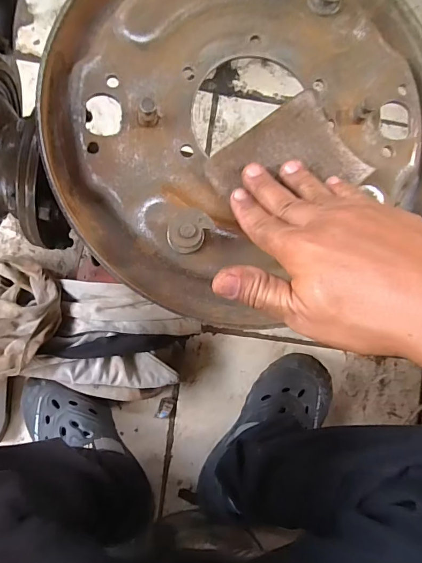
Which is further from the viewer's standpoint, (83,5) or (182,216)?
(83,5)

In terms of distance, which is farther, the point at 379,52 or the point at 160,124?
the point at 379,52

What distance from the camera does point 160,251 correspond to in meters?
0.285

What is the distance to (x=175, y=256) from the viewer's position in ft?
0.933

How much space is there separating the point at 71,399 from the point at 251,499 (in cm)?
27.8

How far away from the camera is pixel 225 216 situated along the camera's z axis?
0.294m

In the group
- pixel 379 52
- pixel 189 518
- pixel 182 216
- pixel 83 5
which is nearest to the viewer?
pixel 182 216

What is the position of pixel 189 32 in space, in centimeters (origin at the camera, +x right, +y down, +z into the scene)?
(-1.7, -17.9, 30.5)

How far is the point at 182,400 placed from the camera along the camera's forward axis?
24.55 inches

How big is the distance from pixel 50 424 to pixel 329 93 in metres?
0.514

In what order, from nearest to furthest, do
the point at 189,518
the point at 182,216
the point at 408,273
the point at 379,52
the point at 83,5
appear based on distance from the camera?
the point at 408,273 < the point at 182,216 < the point at 83,5 < the point at 379,52 < the point at 189,518

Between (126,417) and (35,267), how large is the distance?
0.267m

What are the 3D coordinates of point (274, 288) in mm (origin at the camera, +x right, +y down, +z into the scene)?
(36, 5, 233)

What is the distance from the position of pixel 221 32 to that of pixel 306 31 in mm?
63

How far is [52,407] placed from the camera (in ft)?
1.768

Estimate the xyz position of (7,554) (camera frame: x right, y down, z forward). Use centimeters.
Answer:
(-12.7, 17.0, 22.4)

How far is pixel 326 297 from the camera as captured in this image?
210mm

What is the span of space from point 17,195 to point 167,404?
416mm

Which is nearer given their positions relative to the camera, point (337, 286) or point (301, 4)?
point (337, 286)

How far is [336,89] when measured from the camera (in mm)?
321

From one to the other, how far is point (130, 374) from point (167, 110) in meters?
0.366

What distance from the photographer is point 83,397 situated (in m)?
0.546

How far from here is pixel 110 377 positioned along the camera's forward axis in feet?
1.765
